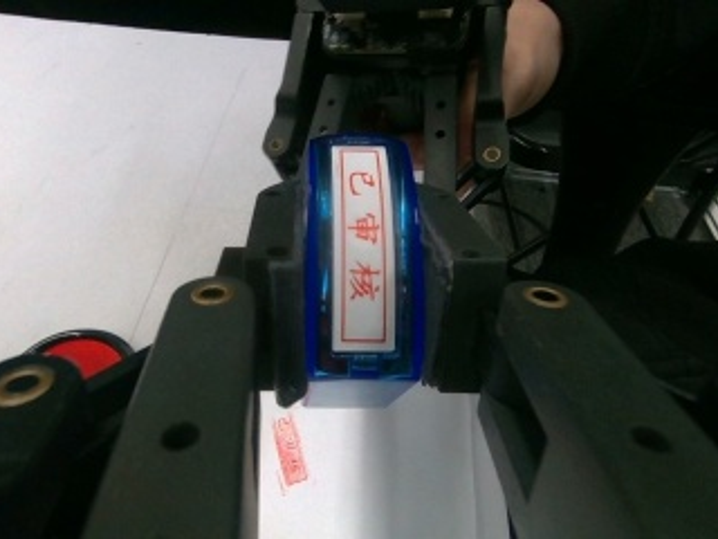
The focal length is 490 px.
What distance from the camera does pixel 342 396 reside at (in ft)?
0.356

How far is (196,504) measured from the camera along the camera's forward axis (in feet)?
0.145

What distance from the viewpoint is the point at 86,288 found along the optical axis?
0.278 meters

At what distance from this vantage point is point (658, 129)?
33.9 cm

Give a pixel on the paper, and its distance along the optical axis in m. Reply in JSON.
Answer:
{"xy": [404, 472], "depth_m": 0.232}

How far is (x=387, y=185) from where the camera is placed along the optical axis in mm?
102

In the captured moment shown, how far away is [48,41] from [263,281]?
20.28 inches

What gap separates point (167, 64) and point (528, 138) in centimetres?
57.9

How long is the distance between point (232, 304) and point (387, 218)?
0.125 feet

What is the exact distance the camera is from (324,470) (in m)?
0.229

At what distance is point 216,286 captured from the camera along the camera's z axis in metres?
0.080

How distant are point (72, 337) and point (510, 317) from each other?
24.1 cm

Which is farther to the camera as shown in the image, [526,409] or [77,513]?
[526,409]

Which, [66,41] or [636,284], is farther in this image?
[66,41]

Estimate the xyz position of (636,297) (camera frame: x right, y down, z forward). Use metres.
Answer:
(0.170, 0.017, 0.315)

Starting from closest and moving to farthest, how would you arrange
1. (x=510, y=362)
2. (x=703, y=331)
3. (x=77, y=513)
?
1. (x=77, y=513)
2. (x=510, y=362)
3. (x=703, y=331)

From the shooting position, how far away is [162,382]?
2.30 inches

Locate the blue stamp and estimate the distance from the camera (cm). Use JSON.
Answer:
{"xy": [360, 263], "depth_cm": 9.7}

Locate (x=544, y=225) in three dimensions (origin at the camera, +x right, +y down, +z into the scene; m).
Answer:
(0.434, -0.103, 1.188)
